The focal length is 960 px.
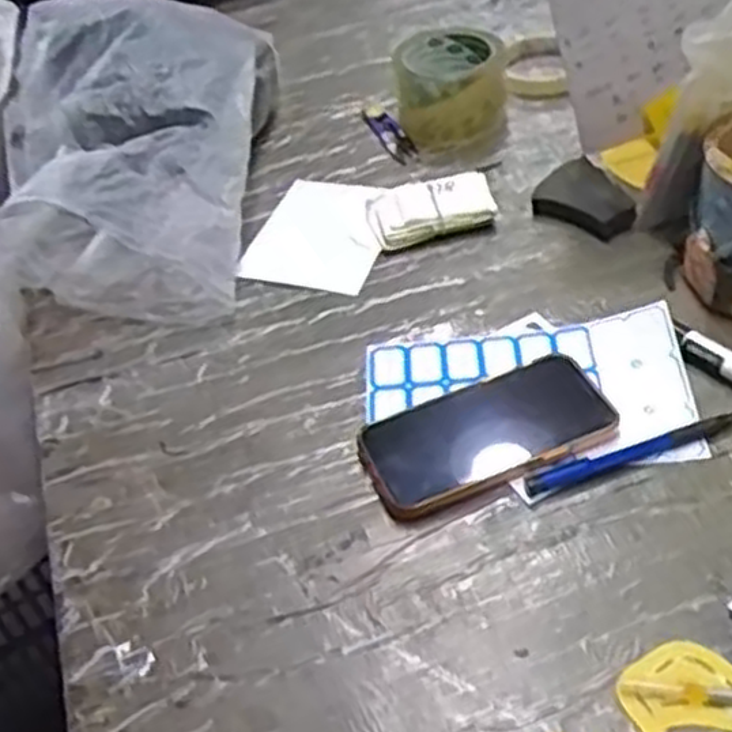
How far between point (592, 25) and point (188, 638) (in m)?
0.525

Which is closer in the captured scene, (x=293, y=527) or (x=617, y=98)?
(x=293, y=527)

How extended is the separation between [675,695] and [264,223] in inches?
19.23

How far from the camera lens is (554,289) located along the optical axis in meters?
0.680

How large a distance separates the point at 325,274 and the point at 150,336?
138mm

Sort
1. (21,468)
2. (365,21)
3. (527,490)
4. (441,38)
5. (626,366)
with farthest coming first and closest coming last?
1. (365,21)
2. (441,38)
3. (21,468)
4. (626,366)
5. (527,490)

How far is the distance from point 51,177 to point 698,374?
46.0cm

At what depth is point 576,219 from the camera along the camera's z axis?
72.4cm

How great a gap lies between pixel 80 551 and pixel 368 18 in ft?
2.303

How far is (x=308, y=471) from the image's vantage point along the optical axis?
58.3 centimetres

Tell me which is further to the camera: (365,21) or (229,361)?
(365,21)

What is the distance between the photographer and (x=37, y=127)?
2.478 feet

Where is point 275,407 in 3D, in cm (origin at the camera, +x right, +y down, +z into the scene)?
(-5.9, 2.7, 62.7)

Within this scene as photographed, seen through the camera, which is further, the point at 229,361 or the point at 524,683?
the point at 229,361

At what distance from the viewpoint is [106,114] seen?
73.4 cm

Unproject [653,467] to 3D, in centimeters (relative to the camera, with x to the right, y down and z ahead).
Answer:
(16.7, 5.9, 55.4)

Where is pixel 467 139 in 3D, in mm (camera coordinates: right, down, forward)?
(88, -198, 836)

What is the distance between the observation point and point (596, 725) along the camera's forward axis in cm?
45.0

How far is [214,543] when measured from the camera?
0.549m

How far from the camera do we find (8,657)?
0.885 meters

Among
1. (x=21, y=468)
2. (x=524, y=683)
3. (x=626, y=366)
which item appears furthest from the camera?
(x=21, y=468)

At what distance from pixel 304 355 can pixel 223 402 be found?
0.065 meters

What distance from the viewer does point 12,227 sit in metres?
0.670
